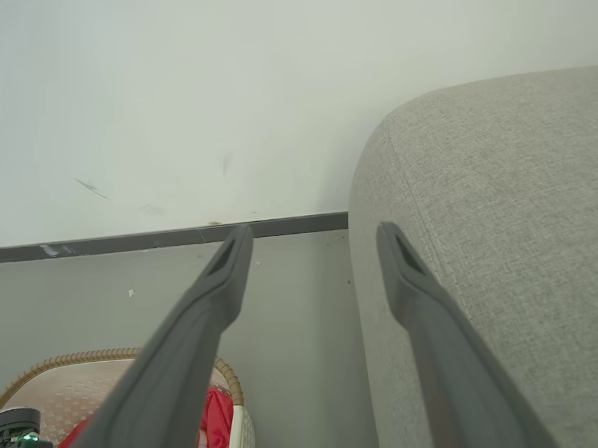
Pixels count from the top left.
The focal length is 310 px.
Is the point at (9, 199) more distant from the camera than 140 cm? Reply YES or NO.
NO
Is the basket at (82, 369) more distant from the camera than 30 cm? Reply YES or NO.
YES
Is the dark skirting strip at (114, 242) more distant from the camera than 30 cm? Reply YES or NO.
YES
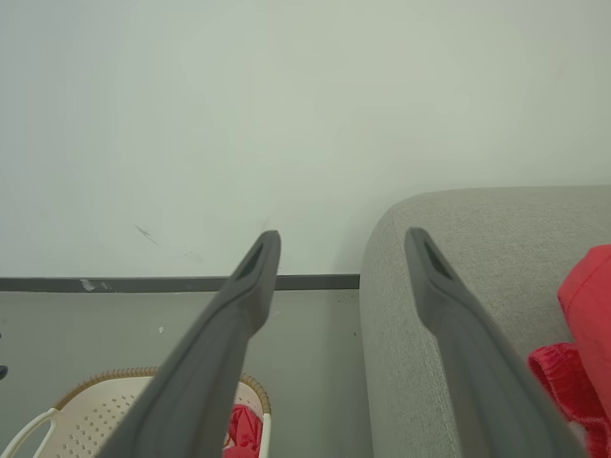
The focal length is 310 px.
Is the point at (394, 280) more distant from the camera than 20 cm? Reply YES or NO.
YES
Is the seat at (491, 242) more distant from the camera than 40 cm? Reply YES or NO.
NO
Is the point at (37, 423) more distant from the camera than 30 cm? Reply YES or NO.
YES
